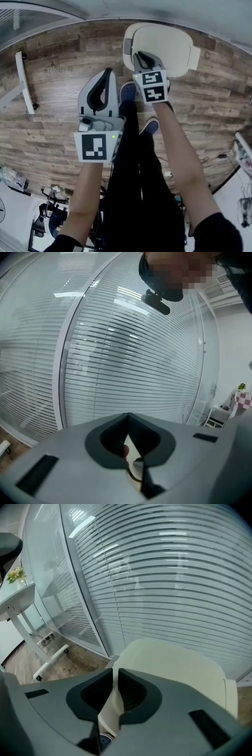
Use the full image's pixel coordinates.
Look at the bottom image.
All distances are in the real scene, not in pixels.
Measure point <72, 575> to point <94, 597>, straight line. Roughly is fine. About 14 centimetres, straight-line.
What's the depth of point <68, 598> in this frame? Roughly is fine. Close to 38 centimetres.
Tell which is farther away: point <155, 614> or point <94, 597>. Point <94, 597>, it's more distant.
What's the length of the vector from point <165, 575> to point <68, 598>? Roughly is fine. They're about 53 centimetres apart.
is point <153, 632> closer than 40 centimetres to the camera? yes
